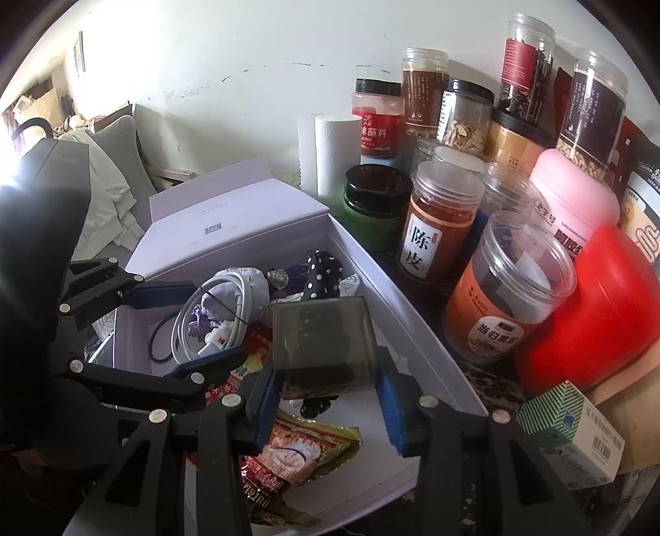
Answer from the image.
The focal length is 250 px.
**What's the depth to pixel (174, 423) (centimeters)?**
Roughly 6.5 cm.

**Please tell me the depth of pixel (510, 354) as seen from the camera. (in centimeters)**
Roughly 19.7 cm.

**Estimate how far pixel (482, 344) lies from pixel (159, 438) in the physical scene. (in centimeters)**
Roughly 21.4 cm.

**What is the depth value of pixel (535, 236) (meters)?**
Roughly 0.146 m.

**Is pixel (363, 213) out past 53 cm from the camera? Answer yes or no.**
No.

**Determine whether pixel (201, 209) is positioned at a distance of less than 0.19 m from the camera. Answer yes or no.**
No.

